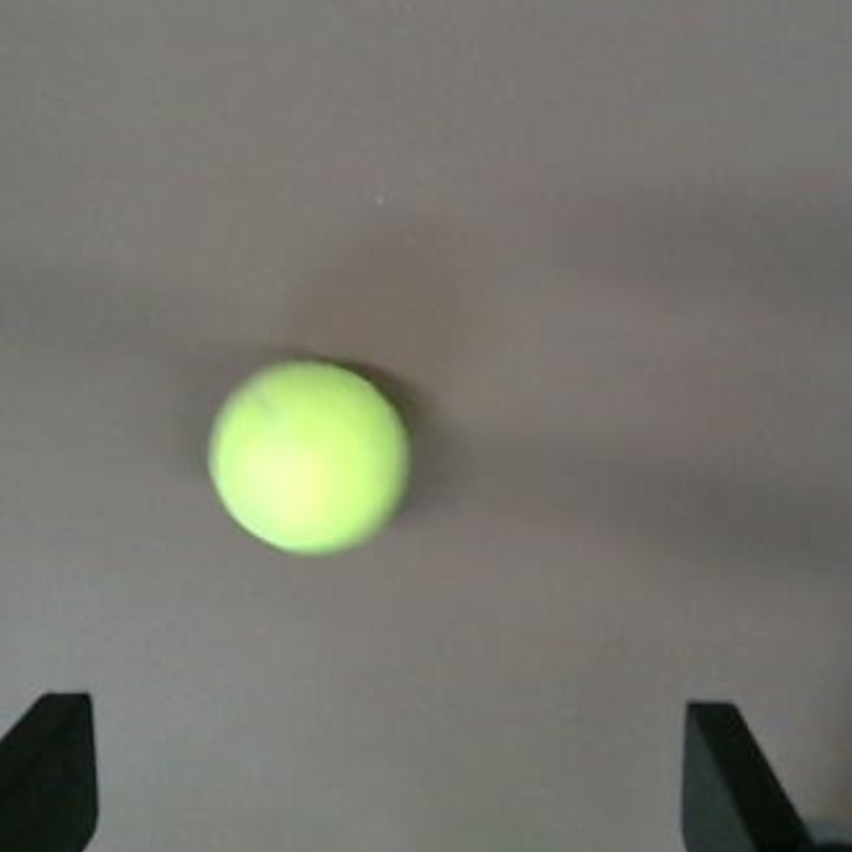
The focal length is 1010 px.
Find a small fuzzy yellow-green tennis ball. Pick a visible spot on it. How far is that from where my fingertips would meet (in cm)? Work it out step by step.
Where the fingertips would meet: pixel (397, 720), depth ~ 16.4 cm
Small fuzzy yellow-green tennis ball: pixel (310, 448), depth ~ 32.5 cm
Ahead = object depth - fingertip depth = 32.5 - 16.4 = 16.1 cm
Right of the fingertips ~ -3.9 cm
Down from the fingertips ~ -3.0 cm
Straight-line distance = sqrt(ahead**2 + right**2 + down**2) = sqrt(16.1**2 + (-3.9)**2 + (-3.0)**2) = 16.8 cm
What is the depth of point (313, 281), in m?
0.360
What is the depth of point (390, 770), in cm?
45.1
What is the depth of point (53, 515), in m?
0.412
